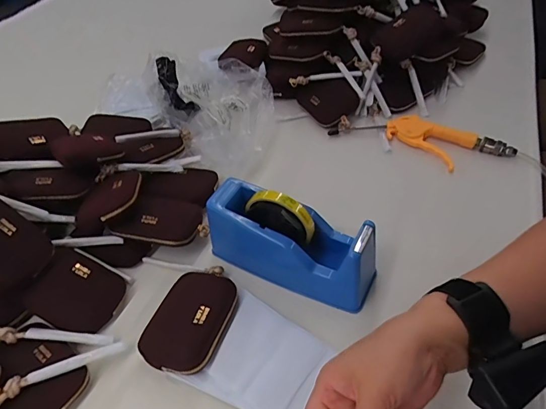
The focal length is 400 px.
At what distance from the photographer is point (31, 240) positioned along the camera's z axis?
0.47 metres

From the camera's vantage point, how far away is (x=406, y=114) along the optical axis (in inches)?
27.46

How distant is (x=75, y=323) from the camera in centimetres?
46.4

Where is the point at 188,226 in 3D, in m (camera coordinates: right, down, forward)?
(-0.113, 0.030, 0.537)

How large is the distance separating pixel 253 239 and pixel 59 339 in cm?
24.2

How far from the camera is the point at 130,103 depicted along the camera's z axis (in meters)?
0.78

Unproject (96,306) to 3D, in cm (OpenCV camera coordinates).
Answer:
(-21.0, 12.2, 47.7)

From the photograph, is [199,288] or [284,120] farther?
[284,120]

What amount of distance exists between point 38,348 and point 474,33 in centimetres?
96.5

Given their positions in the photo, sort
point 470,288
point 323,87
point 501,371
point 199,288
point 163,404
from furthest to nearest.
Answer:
point 323,87
point 199,288
point 163,404
point 470,288
point 501,371

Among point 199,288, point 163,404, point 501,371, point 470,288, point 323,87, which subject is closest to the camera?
point 501,371

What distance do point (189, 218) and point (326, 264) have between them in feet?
0.67

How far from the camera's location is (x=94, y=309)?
0.47 metres

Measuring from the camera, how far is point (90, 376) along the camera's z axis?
0.42 metres

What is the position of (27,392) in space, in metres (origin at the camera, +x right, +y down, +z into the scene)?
(-0.243, 0.186, 0.398)

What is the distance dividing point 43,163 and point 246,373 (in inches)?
16.17

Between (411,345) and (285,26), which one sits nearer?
(411,345)

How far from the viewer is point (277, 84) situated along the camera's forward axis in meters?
0.76

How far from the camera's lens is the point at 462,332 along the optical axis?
0.30m

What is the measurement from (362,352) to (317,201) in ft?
1.25

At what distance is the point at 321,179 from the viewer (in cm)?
66.0

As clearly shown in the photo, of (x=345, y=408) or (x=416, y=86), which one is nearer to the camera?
(x=345, y=408)

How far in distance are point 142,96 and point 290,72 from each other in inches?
11.13
